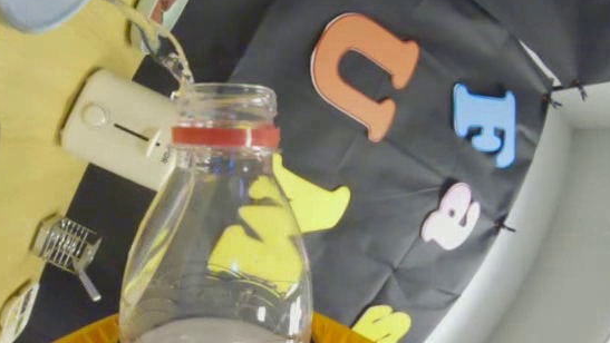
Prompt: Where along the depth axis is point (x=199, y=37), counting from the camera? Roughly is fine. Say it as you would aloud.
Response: Twenty-eight inches.

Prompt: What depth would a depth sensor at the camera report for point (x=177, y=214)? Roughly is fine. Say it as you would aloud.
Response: Four inches.

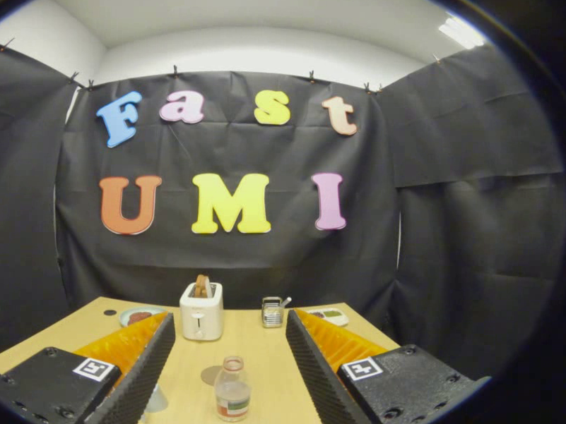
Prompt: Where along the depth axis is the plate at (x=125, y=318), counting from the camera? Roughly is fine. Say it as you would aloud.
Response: Twenty-two inches.

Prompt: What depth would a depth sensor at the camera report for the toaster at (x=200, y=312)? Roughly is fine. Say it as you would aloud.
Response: Twenty-one inches.

